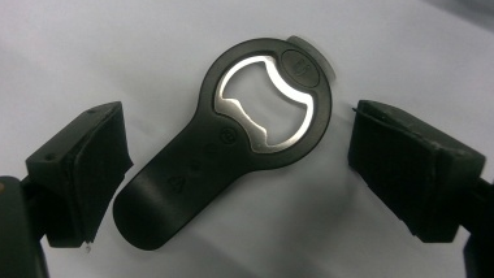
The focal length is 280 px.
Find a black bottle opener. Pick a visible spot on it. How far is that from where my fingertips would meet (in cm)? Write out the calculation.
Where the fingertips would meet: pixel (240, 138), depth ≈ 11.2 cm
Black bottle opener: pixel (219, 150), depth ≈ 10.0 cm
Forward = object depth - fingertip depth = 10.0 - 11.2 = -1.2 cm
Right of the fingertips ≈ -0.8 cm
Down from the fingertips ≈ 0.3 cm
Straight-line distance = √(forward² + right² + down²) = √((-1.2)² + (-0.8)² + 0.3²) = 1.5 cm
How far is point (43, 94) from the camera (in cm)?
12.4
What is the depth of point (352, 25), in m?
0.10
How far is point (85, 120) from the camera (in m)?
0.08
